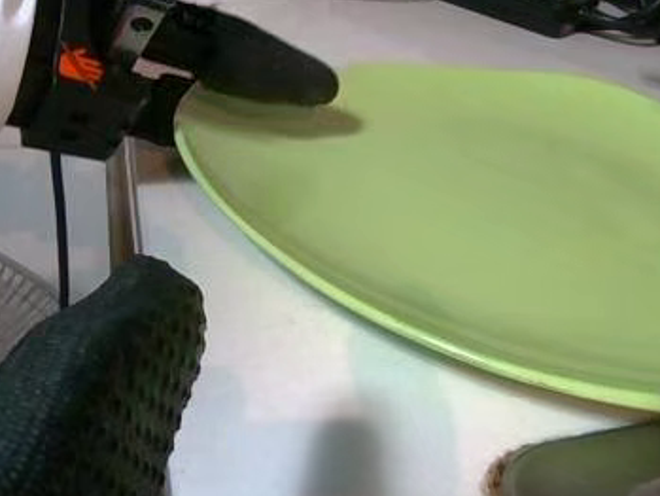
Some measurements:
Which is closer to where the photo was taken from, point (292, 432) or point (137, 366)?
Answer: point (137, 366)
Which is closer to where the photo was taken from, point (358, 12) or point (551, 237)?
Answer: point (551, 237)
Which is closer to where the photo was taken from, point (227, 447) or point (305, 252)?
Answer: point (227, 447)
From point (305, 252), how far is point (358, 12)? No need to be exact.
Answer: roughly 301 millimetres
Compute the depth of point (545, 442) in camera coordinates. No need to be exact.
Answer: roughly 179 millimetres
Next, the distance between point (227, 447) and point (551, 237). No need to be exact.
Answer: roughly 134 millimetres
